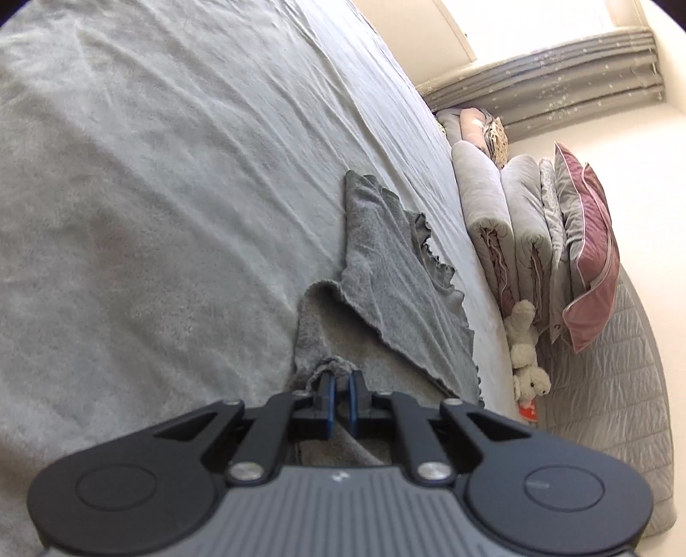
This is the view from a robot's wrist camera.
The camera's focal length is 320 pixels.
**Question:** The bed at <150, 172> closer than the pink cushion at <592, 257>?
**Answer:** yes

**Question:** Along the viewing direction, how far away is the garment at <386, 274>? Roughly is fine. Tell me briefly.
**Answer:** The estimated depth of the garment at <386, 274> from the camera is 0.26 meters.

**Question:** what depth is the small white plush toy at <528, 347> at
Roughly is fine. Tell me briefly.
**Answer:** The distance between the lens and the small white plush toy at <528, 347> is 0.84 meters.

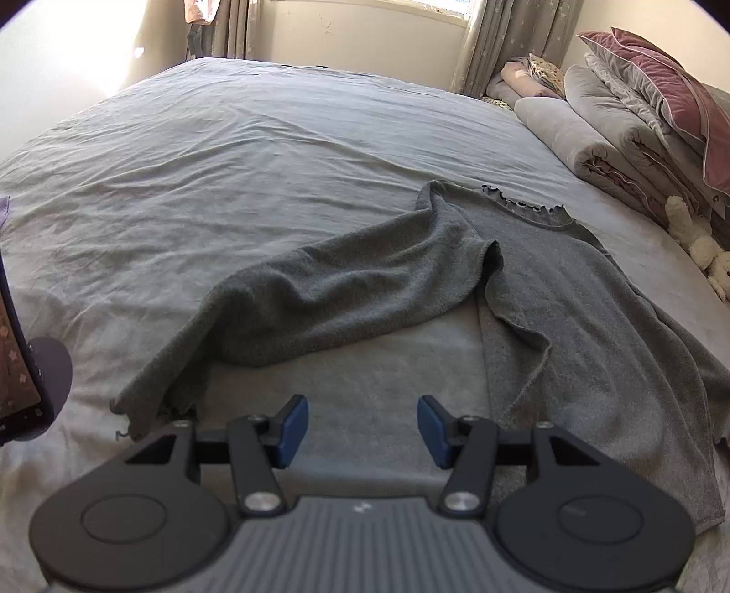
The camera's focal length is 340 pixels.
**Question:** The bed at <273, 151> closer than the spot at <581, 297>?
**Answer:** no

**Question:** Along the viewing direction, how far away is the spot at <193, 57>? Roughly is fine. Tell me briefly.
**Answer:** The estimated depth of the spot at <193, 57> from the camera is 1.57 meters.

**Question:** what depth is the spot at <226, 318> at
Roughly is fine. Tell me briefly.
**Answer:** The distance between the lens and the spot at <226, 318> is 0.17 meters.

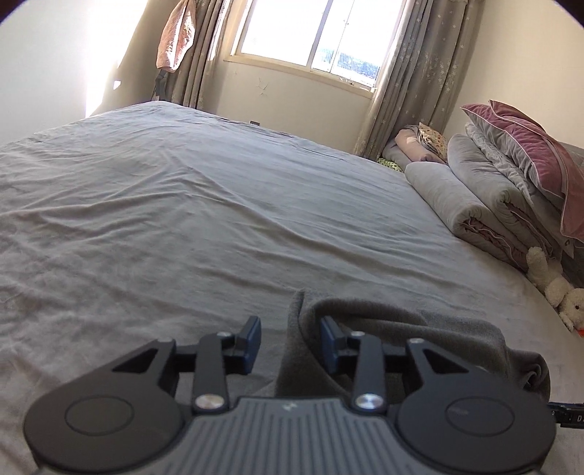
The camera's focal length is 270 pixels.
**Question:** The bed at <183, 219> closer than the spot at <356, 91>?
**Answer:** yes

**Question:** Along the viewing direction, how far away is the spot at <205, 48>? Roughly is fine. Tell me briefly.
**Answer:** The estimated depth of the spot at <205, 48> from the camera is 1.70 meters.

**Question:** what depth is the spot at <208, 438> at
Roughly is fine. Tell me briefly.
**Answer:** The distance between the lens and the spot at <208, 438> is 0.05 meters.

